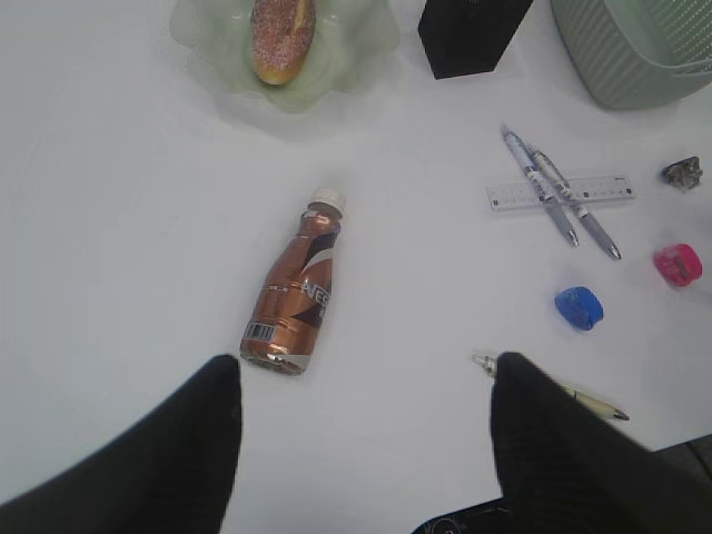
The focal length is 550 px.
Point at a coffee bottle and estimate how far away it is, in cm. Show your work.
Pixel: (297, 302)
Edges: (270, 271), (331, 292)
Size in the image = sqrt((331 - 270)^2 + (292 - 271)^2) = 65 px
True size ≈ 5.4 cm
Distance from the camera = focal length * true size / size in the image = 550 * 5.4 / 65 = 45.7 cm
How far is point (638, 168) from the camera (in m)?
0.606
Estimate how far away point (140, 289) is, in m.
0.478
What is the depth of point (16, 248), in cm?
47.6
